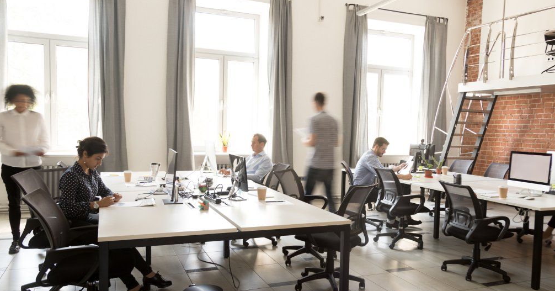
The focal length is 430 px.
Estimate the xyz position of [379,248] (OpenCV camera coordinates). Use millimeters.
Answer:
(1118, 1120, 4660)

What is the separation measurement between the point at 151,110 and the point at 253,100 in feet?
5.71

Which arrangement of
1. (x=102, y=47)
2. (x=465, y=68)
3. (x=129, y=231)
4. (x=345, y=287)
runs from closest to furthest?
(x=129, y=231) < (x=345, y=287) < (x=102, y=47) < (x=465, y=68)

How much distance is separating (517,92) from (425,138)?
1.98 meters

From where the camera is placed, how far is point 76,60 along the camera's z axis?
654 cm

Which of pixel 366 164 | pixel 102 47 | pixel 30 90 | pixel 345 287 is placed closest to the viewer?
pixel 345 287

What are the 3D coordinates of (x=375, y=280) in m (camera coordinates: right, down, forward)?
(0.84, 1.15, 3.63)

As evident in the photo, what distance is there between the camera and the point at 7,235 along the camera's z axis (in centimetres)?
489

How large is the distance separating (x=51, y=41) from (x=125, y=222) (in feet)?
15.9

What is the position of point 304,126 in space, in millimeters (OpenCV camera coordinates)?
(463, -321, 7422)

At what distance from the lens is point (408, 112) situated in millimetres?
8698

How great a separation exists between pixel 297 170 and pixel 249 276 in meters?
3.89

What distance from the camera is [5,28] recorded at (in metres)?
5.84

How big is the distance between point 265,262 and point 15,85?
2863mm

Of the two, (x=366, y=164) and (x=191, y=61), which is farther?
(x=191, y=61)

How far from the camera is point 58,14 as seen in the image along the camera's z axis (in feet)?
21.2

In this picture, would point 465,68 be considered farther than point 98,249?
Yes

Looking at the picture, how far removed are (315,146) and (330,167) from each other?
266mm

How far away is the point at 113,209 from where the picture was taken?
304 centimetres

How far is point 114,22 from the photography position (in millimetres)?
6205

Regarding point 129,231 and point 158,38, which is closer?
point 129,231

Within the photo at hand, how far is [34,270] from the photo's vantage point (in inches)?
148

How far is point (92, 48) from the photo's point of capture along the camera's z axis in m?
6.12
